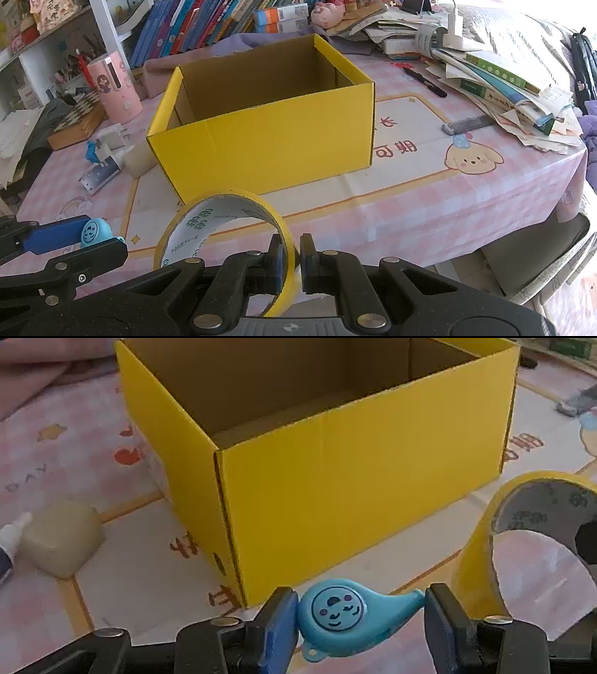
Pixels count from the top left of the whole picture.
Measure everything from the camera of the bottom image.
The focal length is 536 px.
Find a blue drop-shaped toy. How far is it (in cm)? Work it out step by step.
Position in the image: (350, 612)
Endpoints: (357, 582), (366, 651)
Size in the image = √((366 - 357)² + (651 - 582)²) = 70 px
Actual size ≈ 2.0 cm
Distance = focal length · actual size / size in the image = 536 · 2.0 / 70 = 15.3 cm
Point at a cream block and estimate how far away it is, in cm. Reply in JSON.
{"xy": [65, 538], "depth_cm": 33.7}
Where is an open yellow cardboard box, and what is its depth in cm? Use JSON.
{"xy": [357, 470], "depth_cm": 32.5}
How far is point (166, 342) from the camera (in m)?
0.424
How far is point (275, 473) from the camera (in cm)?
28.6
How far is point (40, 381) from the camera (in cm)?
57.5
